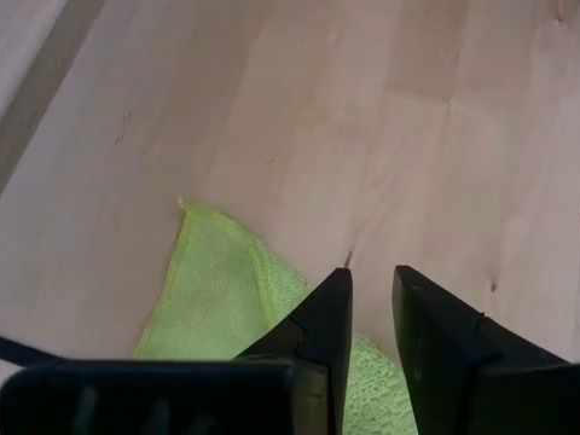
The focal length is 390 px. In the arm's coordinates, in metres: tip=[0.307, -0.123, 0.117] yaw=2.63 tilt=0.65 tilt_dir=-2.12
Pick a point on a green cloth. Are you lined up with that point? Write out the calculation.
Green cloth: pixel (220, 303)
Going straight down, the gripper lands at: (341, 316)
Gap right in the image ≈ -0.071 m
Gap up in the image ≈ 0.007 m
Image right, in the arm's axes = (cos(yaw), sin(yaw)) = (cos(2.63), sin(2.63)) = (-0.872, 0.490)
Image up, in the arm's axes = (-sin(yaw), cos(yaw)) = (-0.490, -0.872)
Move = gap right × image right + gap up × image up = -0.071 × (-0.872, 0.490) + 0.007 × (-0.490, -0.872) = (0.058, -0.041) m
Goal = tip + move = (0.307, -0.123) + (0.058, -0.041) = (0.365, -0.164) m
Length of the move = √(0.058² + (-0.041)²) = 0.071 m
Lined up (within 0.02 m)? 0.071 ≥ 0.02, so no
